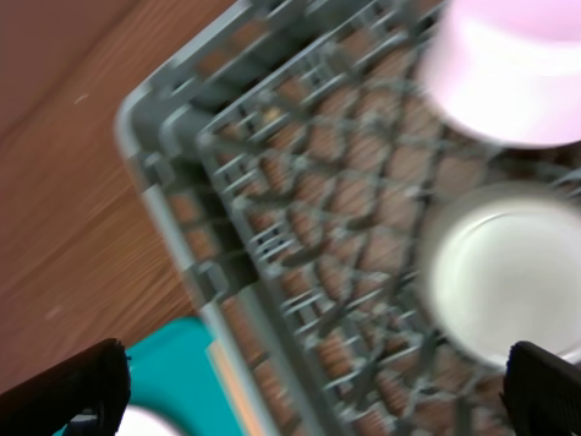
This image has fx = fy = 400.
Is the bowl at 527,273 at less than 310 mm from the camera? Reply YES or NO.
YES
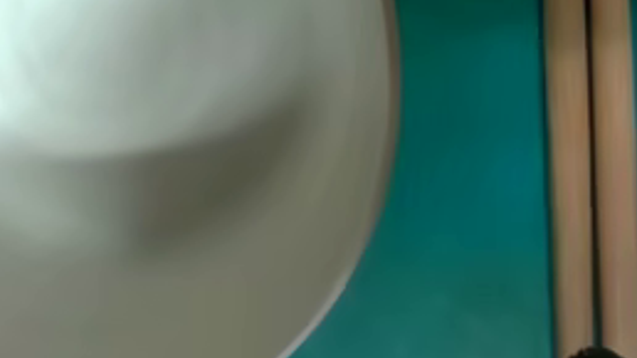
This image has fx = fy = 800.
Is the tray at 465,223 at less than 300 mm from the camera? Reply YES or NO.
YES
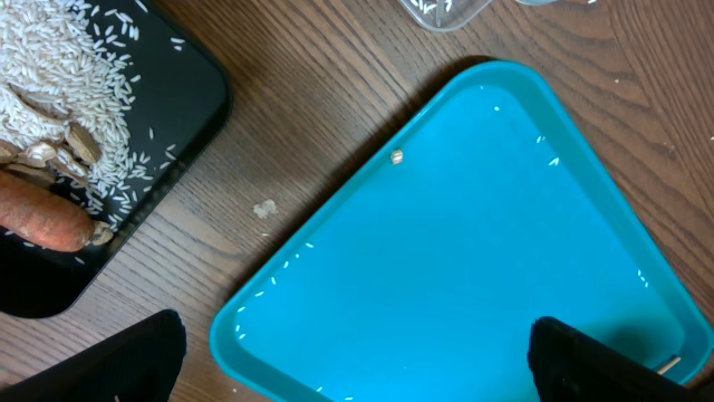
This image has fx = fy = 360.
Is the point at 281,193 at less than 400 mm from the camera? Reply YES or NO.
YES
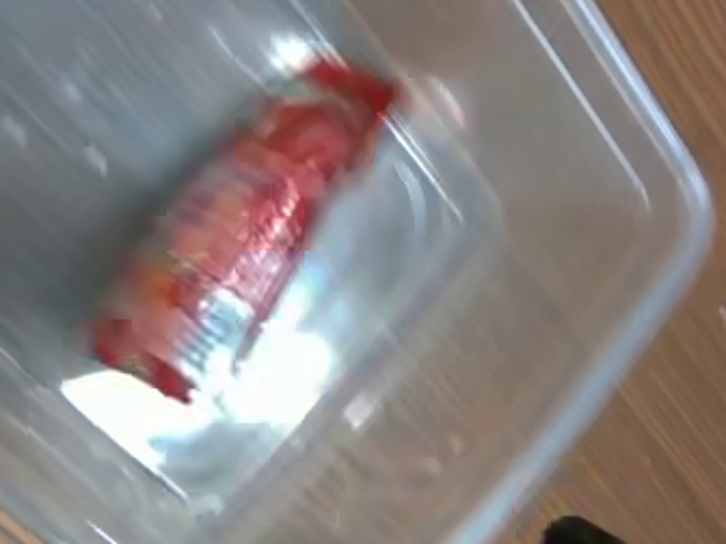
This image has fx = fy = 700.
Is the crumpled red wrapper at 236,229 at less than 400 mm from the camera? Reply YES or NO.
YES
